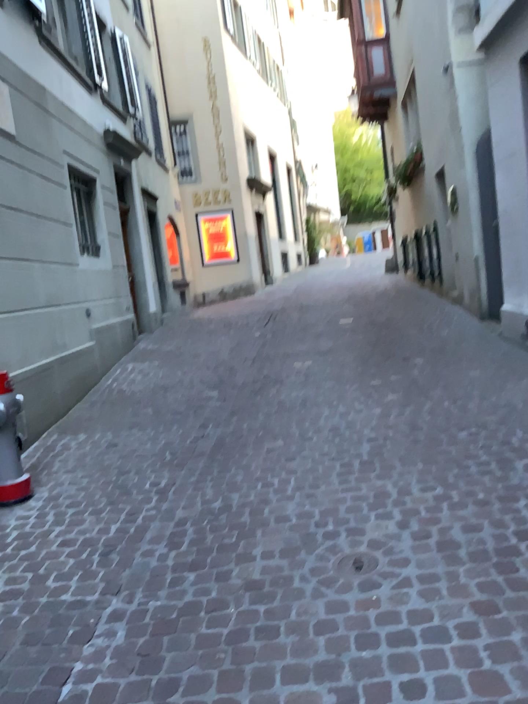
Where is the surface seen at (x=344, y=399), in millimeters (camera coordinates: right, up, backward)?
(591, -397, -4273)

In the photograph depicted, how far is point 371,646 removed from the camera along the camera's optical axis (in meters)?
1.81

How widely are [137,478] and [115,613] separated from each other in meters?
1.27

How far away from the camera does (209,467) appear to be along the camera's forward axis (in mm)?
3461

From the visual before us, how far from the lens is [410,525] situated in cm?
243

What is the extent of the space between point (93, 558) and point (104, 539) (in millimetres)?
162

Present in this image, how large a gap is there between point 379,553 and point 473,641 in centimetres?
57

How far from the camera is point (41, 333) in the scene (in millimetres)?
4949

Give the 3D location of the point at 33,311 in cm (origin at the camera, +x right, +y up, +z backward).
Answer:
(-190, 28, -484)

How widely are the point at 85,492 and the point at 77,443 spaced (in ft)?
2.94

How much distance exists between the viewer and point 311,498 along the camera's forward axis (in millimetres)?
2842

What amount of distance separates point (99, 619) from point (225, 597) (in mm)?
485

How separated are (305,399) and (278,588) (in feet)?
7.68

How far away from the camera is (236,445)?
3.74m

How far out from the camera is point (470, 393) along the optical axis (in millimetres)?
3906

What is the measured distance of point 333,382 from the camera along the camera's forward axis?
186 inches

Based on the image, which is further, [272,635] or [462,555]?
[462,555]

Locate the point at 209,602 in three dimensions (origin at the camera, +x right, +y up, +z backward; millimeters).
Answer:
(-200, -961, -2182)

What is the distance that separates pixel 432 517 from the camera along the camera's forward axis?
2455 mm
